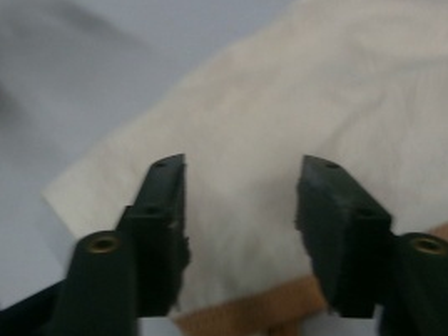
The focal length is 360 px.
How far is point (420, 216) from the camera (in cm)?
14.0
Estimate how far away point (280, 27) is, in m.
0.200
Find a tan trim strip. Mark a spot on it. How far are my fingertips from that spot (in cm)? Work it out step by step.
Where the fingertips would meet: at (235, 187), depth ≈ 11.2 cm
Tan trim strip: at (228, 321), depth ≈ 11.1 cm
Forward = object depth − fingertip depth = 11.1 − 11.2 = -0.1 cm
Right of the fingertips ≈ -0.2 cm
Down from the fingertips ≈ 4.1 cm
Total distance = √(forward² + right² + down²) = √((-0.1)² + (-0.2)² + 4.1²) = 4.1 cm
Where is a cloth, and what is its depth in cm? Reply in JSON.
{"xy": [398, 79], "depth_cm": 16.6}
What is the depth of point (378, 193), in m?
0.146
